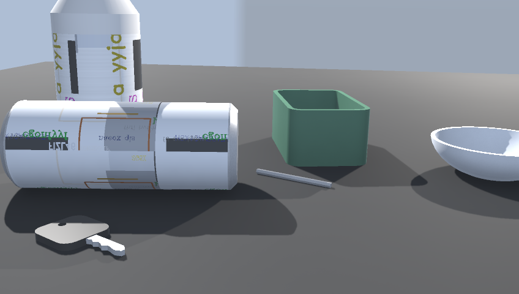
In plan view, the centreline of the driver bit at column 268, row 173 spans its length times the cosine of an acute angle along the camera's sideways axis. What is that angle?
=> ~31 degrees
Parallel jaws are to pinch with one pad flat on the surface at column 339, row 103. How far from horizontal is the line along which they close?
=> ~0 degrees
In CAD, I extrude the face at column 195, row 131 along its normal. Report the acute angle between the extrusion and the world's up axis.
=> ~57 degrees
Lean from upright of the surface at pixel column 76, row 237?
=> ~88 degrees
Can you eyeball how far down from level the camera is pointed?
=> ~15 degrees
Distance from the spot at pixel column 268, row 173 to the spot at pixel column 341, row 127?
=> ~6 cm
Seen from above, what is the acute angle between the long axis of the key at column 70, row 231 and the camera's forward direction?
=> ~55 degrees
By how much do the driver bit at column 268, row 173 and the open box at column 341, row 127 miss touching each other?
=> ~3 cm
